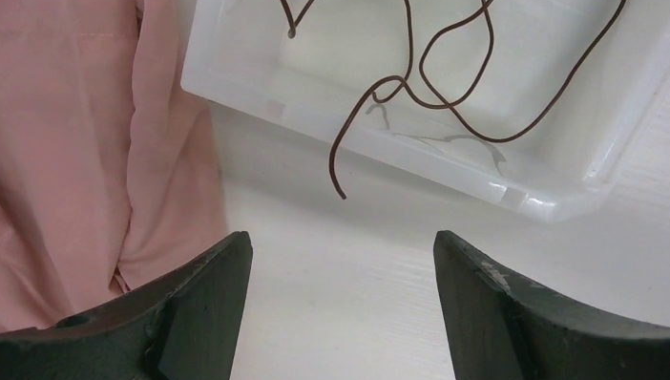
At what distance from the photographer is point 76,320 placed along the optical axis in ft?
0.251

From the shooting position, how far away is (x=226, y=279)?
117 millimetres

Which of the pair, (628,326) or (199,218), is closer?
(628,326)

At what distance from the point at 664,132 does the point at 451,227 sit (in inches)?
4.47

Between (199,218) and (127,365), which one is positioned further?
(199,218)

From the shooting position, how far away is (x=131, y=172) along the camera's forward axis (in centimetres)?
20.6

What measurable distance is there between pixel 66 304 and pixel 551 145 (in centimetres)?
29.1

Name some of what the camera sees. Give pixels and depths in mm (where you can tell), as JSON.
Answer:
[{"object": "clear bin", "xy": [547, 206]}, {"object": "pink cloth", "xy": [41, 128], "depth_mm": 232}]

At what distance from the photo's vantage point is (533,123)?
202 mm

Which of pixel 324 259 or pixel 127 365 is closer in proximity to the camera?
pixel 127 365

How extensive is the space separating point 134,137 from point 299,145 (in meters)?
0.081

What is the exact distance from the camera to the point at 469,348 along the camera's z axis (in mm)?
106

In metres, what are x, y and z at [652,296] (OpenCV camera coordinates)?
(0.177, 0.059, 0.224)

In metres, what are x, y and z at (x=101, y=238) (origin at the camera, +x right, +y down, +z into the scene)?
(-0.128, 0.026, 0.229)

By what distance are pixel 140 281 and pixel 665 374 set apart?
239mm

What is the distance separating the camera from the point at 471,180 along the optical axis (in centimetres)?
14.1

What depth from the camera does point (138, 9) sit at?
20.1 cm

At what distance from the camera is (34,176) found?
0.242 meters
